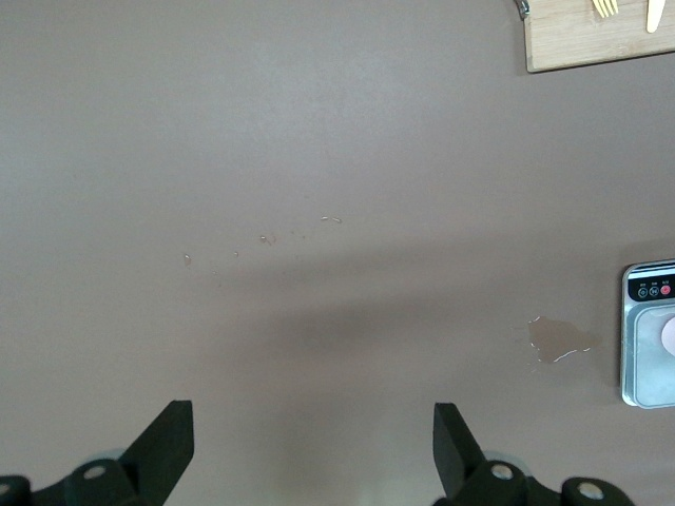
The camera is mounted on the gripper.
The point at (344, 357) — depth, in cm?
56.4 cm

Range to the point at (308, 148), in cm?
50.4 cm

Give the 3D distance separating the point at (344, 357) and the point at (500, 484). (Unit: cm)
47.3 cm

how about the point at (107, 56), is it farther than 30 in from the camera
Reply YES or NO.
NO

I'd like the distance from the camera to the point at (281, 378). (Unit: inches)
22.5 in

